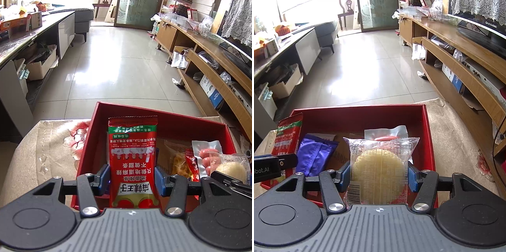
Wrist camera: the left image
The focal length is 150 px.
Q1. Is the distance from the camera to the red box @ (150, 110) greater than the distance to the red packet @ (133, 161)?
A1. yes

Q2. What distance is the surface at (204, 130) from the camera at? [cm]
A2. 27.6 centimetres

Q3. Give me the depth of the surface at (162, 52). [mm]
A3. 1416 millimetres

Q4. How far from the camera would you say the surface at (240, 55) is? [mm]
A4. 660 millimetres

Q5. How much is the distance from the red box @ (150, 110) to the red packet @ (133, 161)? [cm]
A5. 13.3 centimetres

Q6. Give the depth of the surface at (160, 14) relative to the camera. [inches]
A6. 53.7 inches

